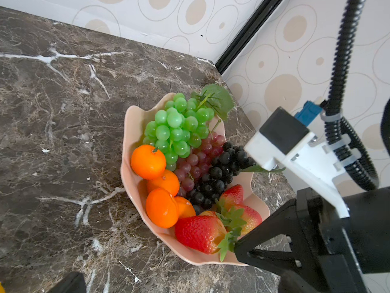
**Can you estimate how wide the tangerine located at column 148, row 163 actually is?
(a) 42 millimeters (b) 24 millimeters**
(a) 42 millimeters

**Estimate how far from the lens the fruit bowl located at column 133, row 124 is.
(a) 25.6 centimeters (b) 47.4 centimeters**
(a) 25.6 centimeters

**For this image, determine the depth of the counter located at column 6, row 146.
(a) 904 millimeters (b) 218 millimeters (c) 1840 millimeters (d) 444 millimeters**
(b) 218 millimeters

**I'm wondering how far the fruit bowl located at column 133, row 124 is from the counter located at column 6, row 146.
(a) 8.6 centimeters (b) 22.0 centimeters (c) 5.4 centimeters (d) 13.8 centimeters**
(d) 13.8 centimeters

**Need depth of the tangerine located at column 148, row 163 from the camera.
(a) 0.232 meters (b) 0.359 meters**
(a) 0.232 meters

